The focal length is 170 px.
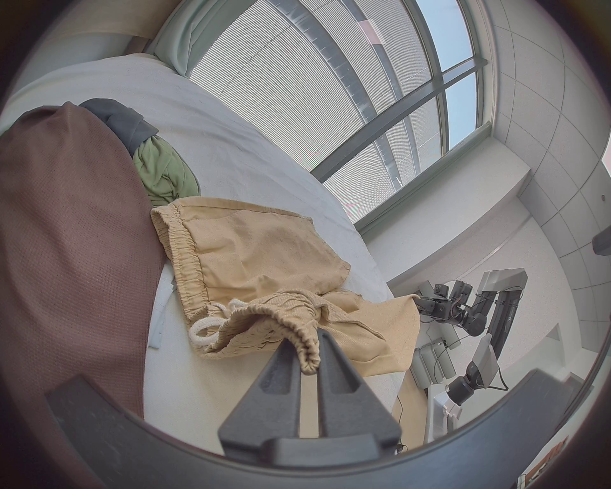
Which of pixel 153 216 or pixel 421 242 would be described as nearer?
pixel 153 216

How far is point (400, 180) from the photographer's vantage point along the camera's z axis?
1.888m

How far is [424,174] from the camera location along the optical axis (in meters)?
1.726

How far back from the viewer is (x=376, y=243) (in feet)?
7.084

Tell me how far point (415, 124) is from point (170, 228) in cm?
213.5

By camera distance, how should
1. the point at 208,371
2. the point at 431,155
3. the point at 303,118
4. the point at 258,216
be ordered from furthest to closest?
the point at 431,155, the point at 303,118, the point at 258,216, the point at 208,371

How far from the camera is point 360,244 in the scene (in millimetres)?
1144

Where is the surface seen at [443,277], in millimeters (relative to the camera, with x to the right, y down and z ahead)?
(2058, 483, 1984)

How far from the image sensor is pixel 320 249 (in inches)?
19.01

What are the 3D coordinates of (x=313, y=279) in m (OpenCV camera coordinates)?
(0.016, 0.068, 0.318)

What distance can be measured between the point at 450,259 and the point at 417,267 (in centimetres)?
64.6

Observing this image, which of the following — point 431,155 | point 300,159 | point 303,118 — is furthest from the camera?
point 431,155

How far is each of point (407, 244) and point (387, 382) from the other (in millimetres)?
1947

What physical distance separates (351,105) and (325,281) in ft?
4.837

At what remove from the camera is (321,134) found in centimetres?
124.4

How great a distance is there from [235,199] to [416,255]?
2.169 meters

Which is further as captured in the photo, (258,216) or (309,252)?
(309,252)

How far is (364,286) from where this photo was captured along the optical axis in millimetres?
630

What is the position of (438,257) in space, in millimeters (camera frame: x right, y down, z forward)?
(1854, 177, 1910)

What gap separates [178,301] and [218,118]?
0.673 m

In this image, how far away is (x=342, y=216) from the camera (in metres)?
1.268

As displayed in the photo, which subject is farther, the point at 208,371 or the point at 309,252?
the point at 309,252

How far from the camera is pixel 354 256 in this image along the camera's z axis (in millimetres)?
795
